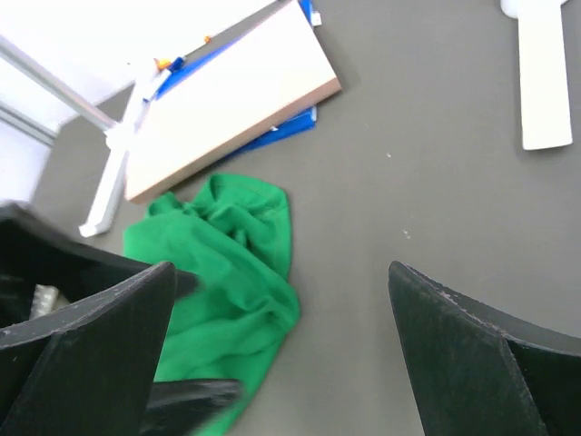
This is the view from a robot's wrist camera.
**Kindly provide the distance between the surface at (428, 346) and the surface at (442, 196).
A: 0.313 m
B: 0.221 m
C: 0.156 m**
B

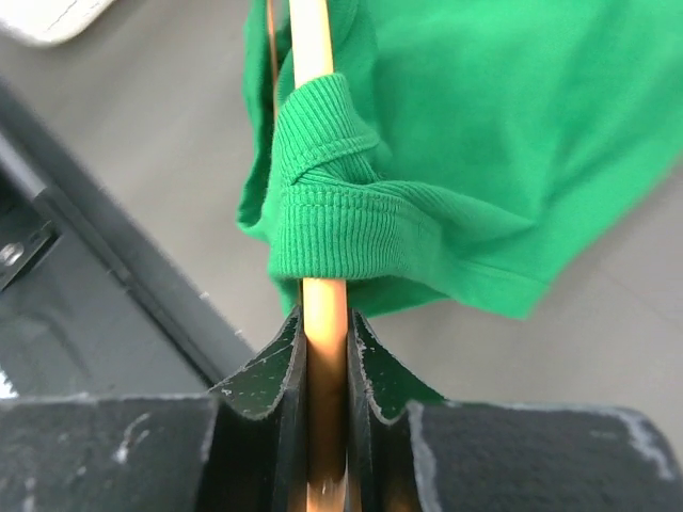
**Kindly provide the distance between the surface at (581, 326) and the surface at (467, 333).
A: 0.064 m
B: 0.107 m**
A

